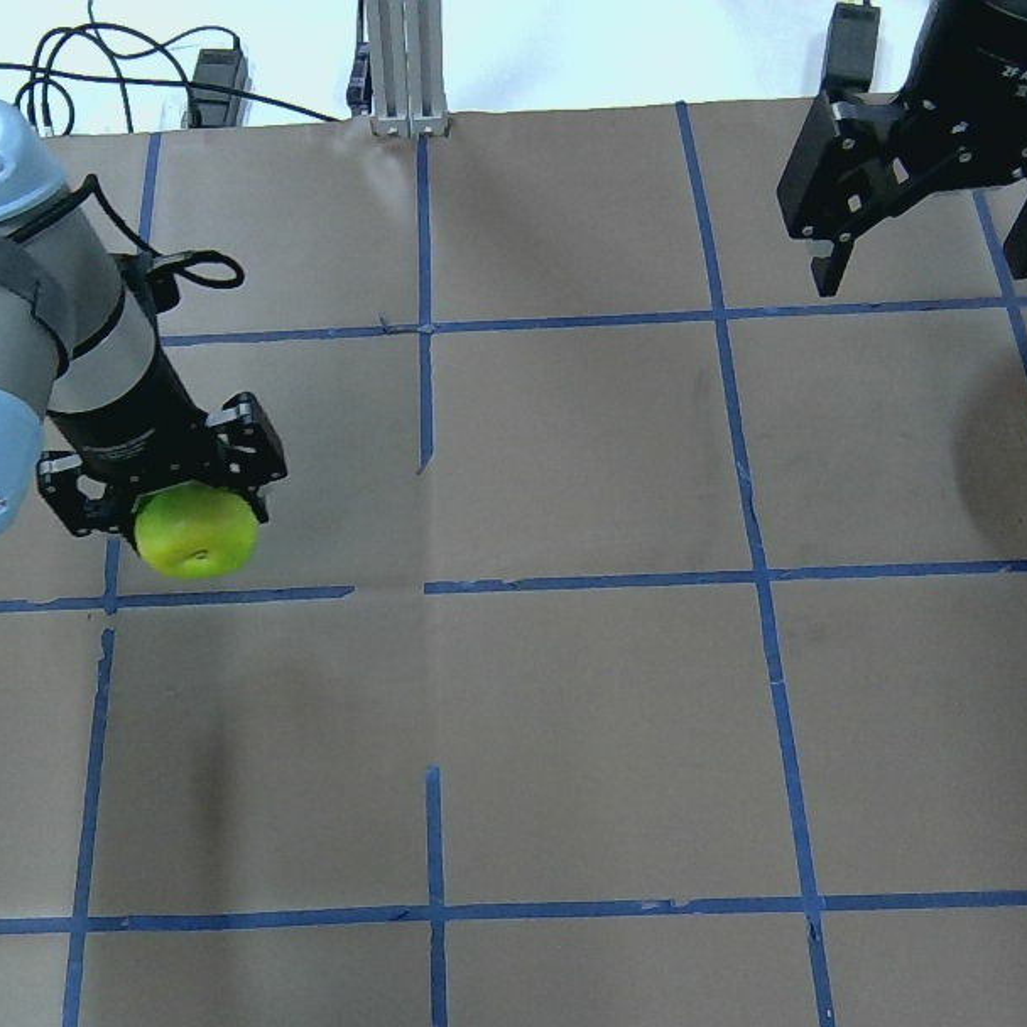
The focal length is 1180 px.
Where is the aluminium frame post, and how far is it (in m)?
(406, 36), 0.967 m
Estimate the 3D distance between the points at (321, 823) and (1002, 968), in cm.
45.0
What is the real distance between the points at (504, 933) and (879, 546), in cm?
39.9
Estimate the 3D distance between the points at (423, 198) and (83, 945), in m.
0.676
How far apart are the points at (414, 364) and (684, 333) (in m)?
0.222
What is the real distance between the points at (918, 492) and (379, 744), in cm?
45.2
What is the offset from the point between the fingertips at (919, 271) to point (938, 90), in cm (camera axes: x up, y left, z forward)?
3.6, 4.4, -11.7
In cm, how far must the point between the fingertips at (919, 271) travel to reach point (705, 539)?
34.0
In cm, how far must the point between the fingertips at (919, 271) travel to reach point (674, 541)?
34.1
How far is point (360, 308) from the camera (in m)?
0.989
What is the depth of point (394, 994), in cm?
76.6
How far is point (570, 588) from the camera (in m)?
0.875
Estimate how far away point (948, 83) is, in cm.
44.5
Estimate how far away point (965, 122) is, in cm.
45.3
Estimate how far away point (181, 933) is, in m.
0.788
